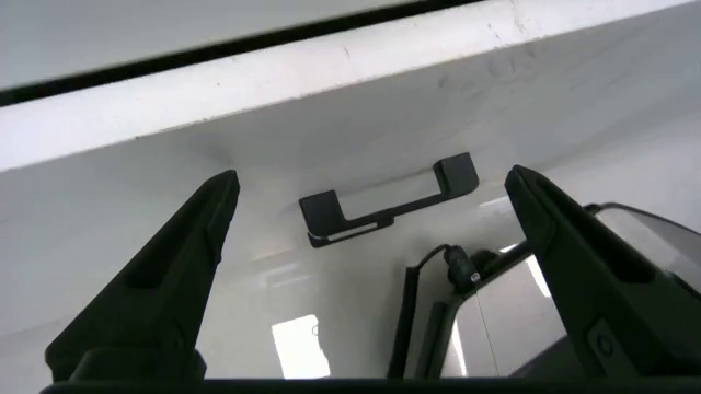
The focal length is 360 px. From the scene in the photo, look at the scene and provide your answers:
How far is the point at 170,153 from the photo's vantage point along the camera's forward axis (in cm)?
11.1

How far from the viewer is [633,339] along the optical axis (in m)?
0.07

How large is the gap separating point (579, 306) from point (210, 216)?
10.1cm

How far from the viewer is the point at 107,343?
0.218 feet

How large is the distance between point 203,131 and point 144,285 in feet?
0.15

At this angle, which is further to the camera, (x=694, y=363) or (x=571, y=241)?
(x=571, y=241)

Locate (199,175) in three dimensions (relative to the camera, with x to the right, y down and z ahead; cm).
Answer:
(-5.4, -1.0, 13.1)

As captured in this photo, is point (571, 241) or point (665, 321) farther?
point (571, 241)

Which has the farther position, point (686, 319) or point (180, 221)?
point (180, 221)

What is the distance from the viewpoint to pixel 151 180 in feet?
0.40

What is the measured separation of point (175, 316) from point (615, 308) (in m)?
0.10

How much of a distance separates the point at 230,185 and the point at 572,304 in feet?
0.35

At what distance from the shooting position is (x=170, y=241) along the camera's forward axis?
3.60 inches

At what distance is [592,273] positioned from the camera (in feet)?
0.28

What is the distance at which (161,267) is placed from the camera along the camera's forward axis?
0.09m

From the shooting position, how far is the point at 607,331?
0.262 ft

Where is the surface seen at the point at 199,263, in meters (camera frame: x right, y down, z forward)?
(-0.039, 0.016, 0.094)
